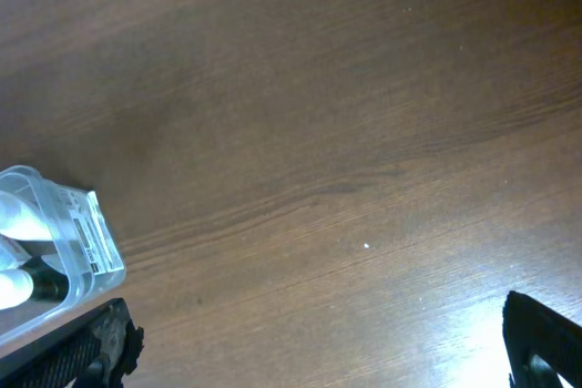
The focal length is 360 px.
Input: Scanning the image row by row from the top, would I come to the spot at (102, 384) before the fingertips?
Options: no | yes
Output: no
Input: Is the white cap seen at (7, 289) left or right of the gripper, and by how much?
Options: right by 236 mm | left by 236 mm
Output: left by 236 mm
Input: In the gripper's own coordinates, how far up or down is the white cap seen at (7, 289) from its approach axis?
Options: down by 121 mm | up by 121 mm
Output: down by 121 mm
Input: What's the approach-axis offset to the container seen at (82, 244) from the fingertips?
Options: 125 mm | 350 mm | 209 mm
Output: 209 mm
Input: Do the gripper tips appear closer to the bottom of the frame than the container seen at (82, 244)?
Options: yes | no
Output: yes
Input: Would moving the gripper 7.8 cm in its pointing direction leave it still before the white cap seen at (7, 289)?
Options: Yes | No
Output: Yes
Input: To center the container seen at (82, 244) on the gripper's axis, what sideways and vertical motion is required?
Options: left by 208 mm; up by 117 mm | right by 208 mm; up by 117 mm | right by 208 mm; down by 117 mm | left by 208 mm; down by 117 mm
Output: left by 208 mm; down by 117 mm
